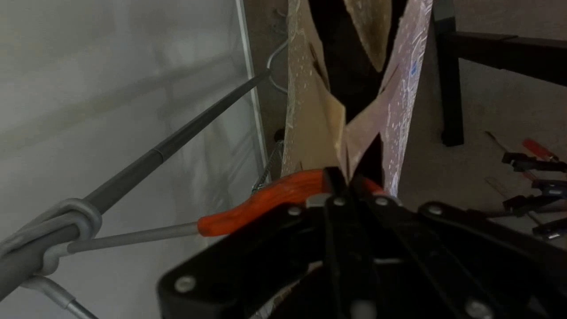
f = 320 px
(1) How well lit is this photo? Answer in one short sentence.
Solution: The photo is dim, with the right side especially dark.
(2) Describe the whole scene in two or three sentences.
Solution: A black gripper at the bottom of the view is at an orange handle, in front of an open cardboard box with its flaps up. On the left, a grey rod with metal hooks on it runs past a pale, smooth surface. On the right, several tools with black or red handles lie on a dark floor near some dark legs or bars.
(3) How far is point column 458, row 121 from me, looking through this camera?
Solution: 1.536 metres
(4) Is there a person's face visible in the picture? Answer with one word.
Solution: No
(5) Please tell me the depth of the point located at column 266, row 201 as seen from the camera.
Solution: 0.180 metres
